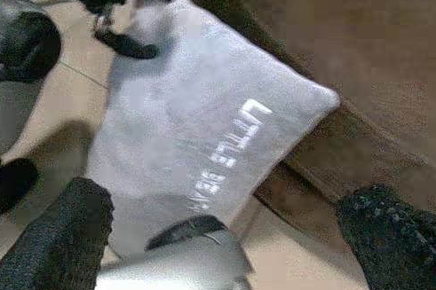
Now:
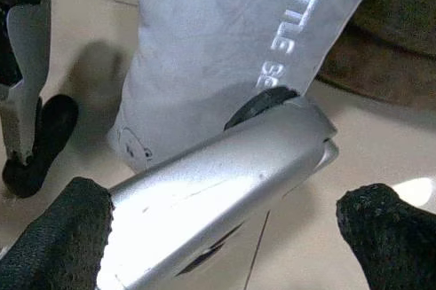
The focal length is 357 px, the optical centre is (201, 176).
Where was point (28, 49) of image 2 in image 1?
[5, 117]
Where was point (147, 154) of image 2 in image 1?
hidden
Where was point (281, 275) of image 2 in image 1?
out of view
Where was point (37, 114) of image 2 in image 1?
out of view
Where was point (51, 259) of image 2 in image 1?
on the gripper
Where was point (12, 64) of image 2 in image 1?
out of view
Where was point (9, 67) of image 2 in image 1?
out of view
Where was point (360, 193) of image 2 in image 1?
on the gripper
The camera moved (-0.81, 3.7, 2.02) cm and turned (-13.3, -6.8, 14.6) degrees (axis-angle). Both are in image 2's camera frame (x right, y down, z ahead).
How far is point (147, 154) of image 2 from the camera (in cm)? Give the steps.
Same point in image 1: hidden, so can't triangulate
Estimated depth: about 48.7 cm
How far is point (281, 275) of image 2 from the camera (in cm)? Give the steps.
Same point in image 1: out of view, so can't triangulate
Estimated depth: about 56.8 cm
